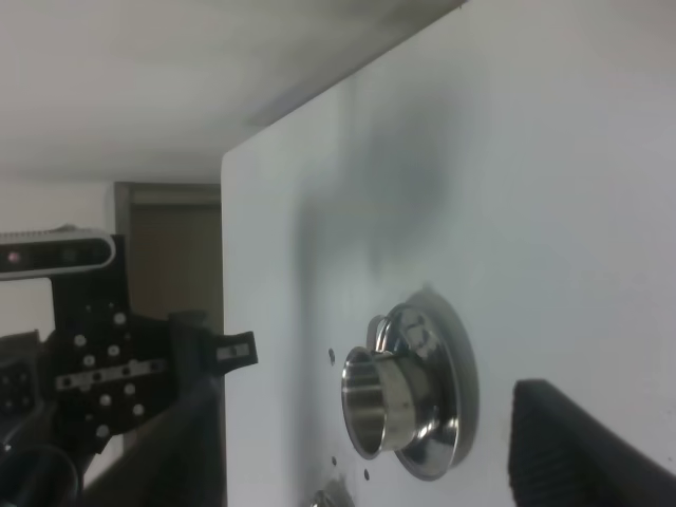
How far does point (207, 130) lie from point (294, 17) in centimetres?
29.7

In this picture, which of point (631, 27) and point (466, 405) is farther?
point (466, 405)

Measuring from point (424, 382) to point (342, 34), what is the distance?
0.903 ft

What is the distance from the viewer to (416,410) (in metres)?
0.323

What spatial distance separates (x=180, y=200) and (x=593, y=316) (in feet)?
2.927

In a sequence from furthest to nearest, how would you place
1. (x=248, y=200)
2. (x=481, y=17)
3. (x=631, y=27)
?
(x=248, y=200)
(x=481, y=17)
(x=631, y=27)

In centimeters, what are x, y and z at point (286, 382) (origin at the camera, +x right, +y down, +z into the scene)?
(-4.9, 11.8, 59.3)

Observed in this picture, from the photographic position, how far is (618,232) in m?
0.231

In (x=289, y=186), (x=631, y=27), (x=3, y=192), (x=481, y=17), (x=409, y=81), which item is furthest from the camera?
(x=3, y=192)

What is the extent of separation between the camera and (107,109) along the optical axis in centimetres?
62.8

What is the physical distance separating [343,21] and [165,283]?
689 mm

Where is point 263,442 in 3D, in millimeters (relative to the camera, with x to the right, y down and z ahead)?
(-80, 195, 673)

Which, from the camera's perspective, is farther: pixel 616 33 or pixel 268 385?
pixel 268 385

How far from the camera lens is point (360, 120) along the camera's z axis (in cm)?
43.6

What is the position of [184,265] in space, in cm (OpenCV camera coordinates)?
(-25.5, 1.8, 105.5)

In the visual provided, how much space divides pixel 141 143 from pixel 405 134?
0.482 metres

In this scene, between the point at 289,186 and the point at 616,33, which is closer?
the point at 616,33

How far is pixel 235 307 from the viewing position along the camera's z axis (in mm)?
784

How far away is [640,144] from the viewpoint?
22.1 cm

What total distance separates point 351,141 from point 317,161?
0.067 metres

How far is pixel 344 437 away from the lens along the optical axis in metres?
0.472

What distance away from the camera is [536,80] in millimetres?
272

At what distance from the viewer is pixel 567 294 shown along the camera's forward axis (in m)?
0.254
